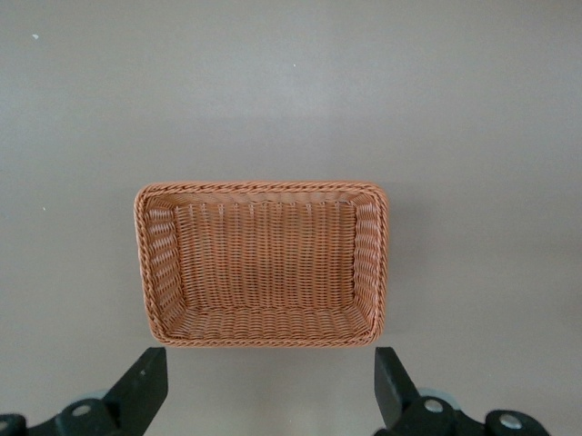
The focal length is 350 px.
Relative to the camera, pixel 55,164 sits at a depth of 20.6 inches.
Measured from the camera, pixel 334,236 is 21.2 inches away.
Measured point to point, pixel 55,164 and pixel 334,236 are 17.0 inches apart.
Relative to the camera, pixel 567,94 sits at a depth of 19.4 inches.
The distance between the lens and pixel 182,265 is 21.7 inches.
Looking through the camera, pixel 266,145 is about 20.2 inches away.
